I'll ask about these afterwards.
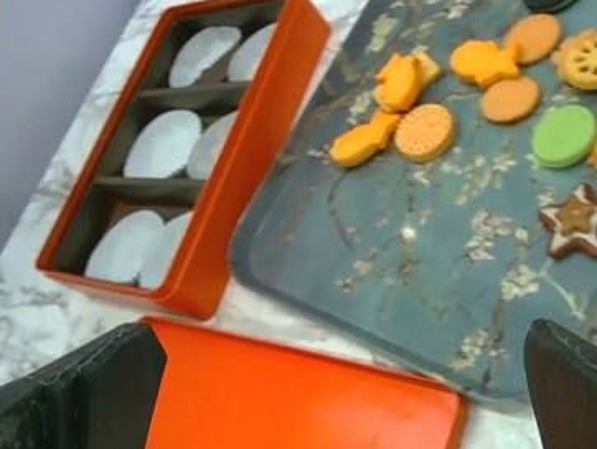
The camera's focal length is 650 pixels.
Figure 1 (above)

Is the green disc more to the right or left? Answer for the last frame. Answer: right
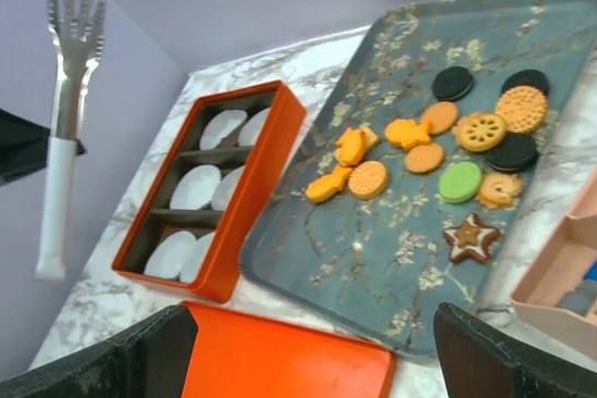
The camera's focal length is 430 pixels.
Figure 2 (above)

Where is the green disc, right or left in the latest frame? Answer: right
